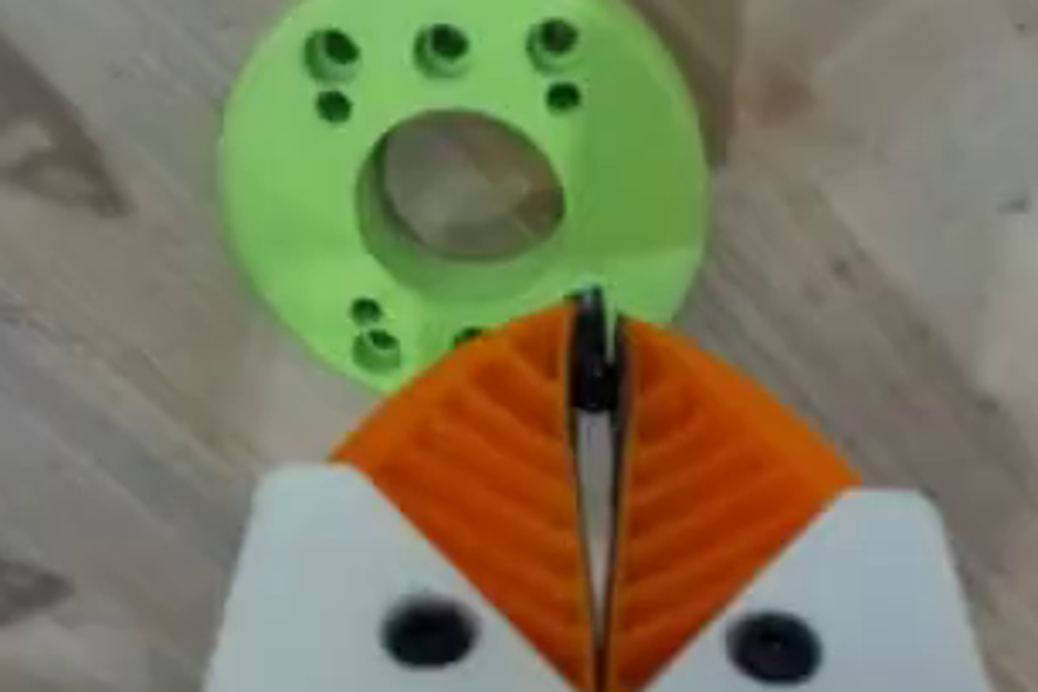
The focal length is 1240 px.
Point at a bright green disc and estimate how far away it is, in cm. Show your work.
Position in the image: (452, 28)
Opposite edges: (227, 210), (691, 96)
Apparent size = √((691 - 227)² + (210 - 96)²) = 478 px
True size ≈ 8.6 cm
Distance from the camera = focal length · true size / apparent size = 1240 · 8.6 / 478 = 22.3 cm
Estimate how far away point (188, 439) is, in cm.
27.2
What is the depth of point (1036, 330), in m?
0.252
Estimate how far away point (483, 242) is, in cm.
24.4
